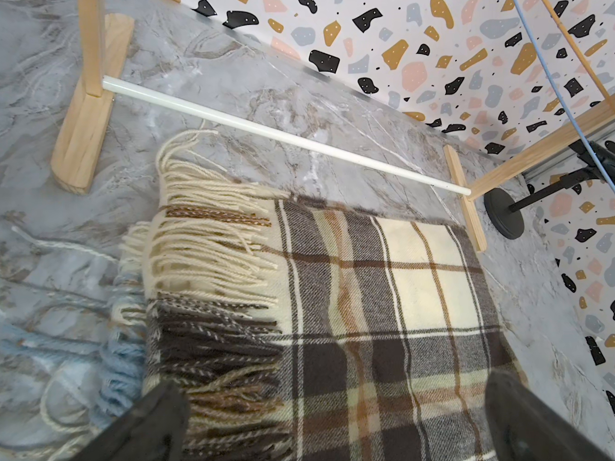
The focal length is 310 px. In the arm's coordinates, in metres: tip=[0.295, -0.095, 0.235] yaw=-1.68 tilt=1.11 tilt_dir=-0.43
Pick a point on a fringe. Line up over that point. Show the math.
Fringe: at (208, 348)
Where the gripper would land: (210, 409)
Gap right in the image ≈ -0.008 m
Gap up in the image ≈ 0.037 m
Image right, in the arm's axes = (cos(yaw), sin(yaw)) = (cos(-1.68), sin(-1.68)) = (-0.109, -0.994)
Image up, in the arm's axes = (-sin(yaw), cos(yaw)) = (0.994, -0.109)
Move = gap right × image right + gap up × image up = -0.008 × (-0.109, -0.994) + 0.037 × (0.994, -0.109) = (0.038, 0.004) m
Target = tip + move = (0.295, -0.095) + (0.038, 0.004) = (0.333, -0.091) m
Length of the move = √(0.038² + 0.004²) = 0.038 m
Lined up before moving (within 0.02 m)? 0.038 ≥ 0.02, so no
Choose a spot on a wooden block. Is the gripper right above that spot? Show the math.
Wooden block: at (82, 132)
Where the gripper would land: (210, 409)
Gap right in the image ≈ -0.146 m
Gap up in the image ≈ 0.203 m
Image right, in the arm's axes = (cos(yaw), sin(yaw)) = (cos(-1.68), sin(-1.68)) = (-0.109, -0.994)
Image up, in the arm's axes = (-sin(yaw), cos(yaw)) = (0.994, -0.109)
Move = gap right × image right + gap up × image up = -0.146 × (-0.109, -0.994) + 0.203 × (0.994, -0.109) = (0.218, 0.123) m
Target = tip + move = (0.295, -0.095) + (0.218, 0.123) = (0.513, 0.028) m
Length of the move = √(0.218² + 0.123²) = 0.250 m
Lined up (within 0.02 m)? 0.250 ≥ 0.02, so no
